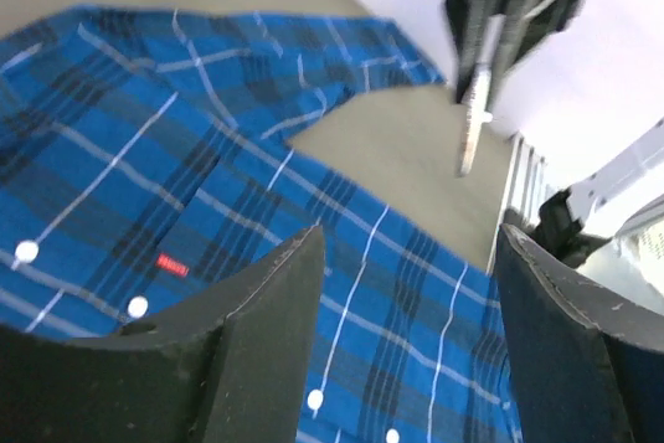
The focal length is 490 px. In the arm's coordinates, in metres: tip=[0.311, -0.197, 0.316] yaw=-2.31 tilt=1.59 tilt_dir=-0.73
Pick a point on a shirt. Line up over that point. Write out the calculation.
Shirt: pixel (150, 120)
Where the gripper would land: (157, 430)
Gap right in the picture ≈ -0.091 m
Gap up in the picture ≈ 0.242 m
Picture right, in the arm's axes = (cos(yaw), sin(yaw)) = (cos(-2.31), sin(-2.31)) = (-0.674, -0.739)
Picture up, in the arm's axes = (-sin(yaw), cos(yaw)) = (0.739, -0.674)
Move = gap right × picture right + gap up × picture up = -0.091 × (-0.674, -0.739) + 0.242 × (0.739, -0.674) = (0.240, -0.096) m
Goal = tip + move = (0.311, -0.197) + (0.240, -0.096) = (0.551, -0.293) m
Length of the move = √(0.240² + (-0.096)²) = 0.258 m
Lined up already (within 0.02 m)? 0.258 ≥ 0.02, so no
